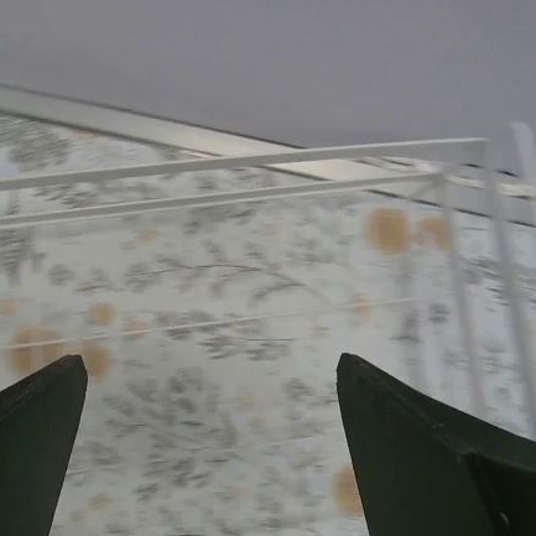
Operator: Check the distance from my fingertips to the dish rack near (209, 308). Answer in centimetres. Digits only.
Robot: 22.5
